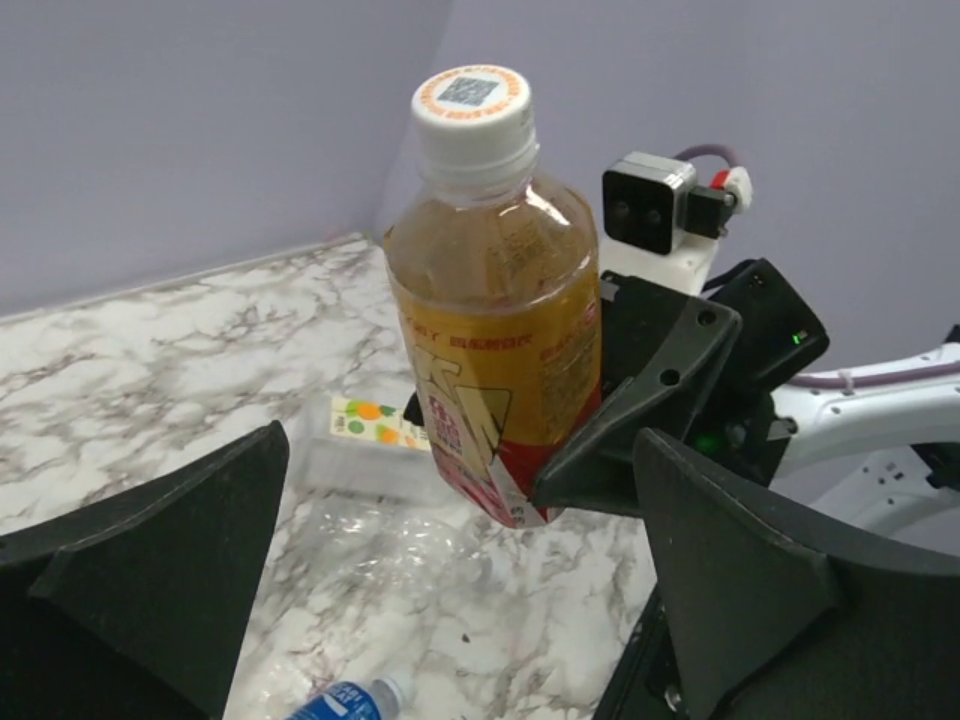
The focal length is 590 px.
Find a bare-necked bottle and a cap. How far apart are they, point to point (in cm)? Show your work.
Bare-necked bottle: at (491, 254), depth ≈ 15.6 cm
Cap: at (471, 108), depth ≈ 13.9 cm
Offset across the image ≈ 3.2 cm
Depth offset = 15.6 − 13.9 = 1.7 cm
Total distance = √(offset across the image² + depth offset²) = √(3.2² + 1.7²) = 3.6 cm
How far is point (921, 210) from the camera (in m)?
0.675
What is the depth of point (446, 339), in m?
0.171
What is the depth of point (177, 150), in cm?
66.6
